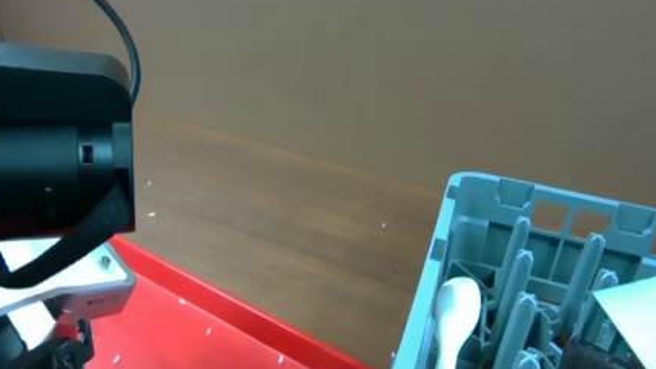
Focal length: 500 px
Which one's further back, the surface at (653, 119) or the white spoon seen at (449, 328)?
Answer:
surface at (653, 119)
What's nearer the camera in this picture, the surface at (446, 194) or the surface at (417, 222)?
Answer:
surface at (446, 194)
For the log: distance between the surface at (653, 119) and the white spoon seen at (449, 328) (cm)? Round it.
Answer:
37
What's the distance from my viewpoint to the surface at (363, 51) (cm)? Round it.
Answer:
63
What distance separates the surface at (265, 199) from the camera (cm)? Round it.
Answer:
58
